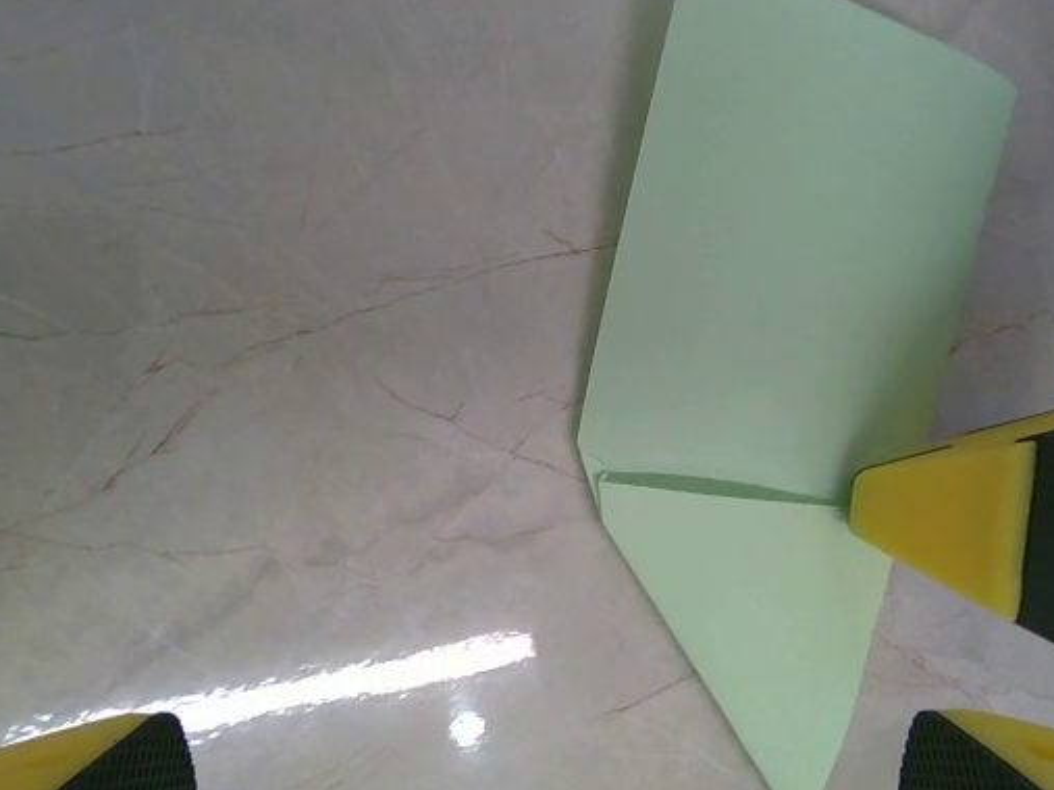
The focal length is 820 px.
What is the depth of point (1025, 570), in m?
0.155
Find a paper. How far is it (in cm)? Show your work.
Position in the image: (824, 142)
Endpoints: (690, 658), (856, 7)
Apparent size = √((856 − 690)² + (658 − 7)²) = 672 px
True size ≈ 15.1 cm
Distance from the camera = focal length × true size / apparent size = 820 × 15.1 / 672 = 18.4 cm
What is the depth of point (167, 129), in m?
0.116
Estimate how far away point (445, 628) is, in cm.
15.4
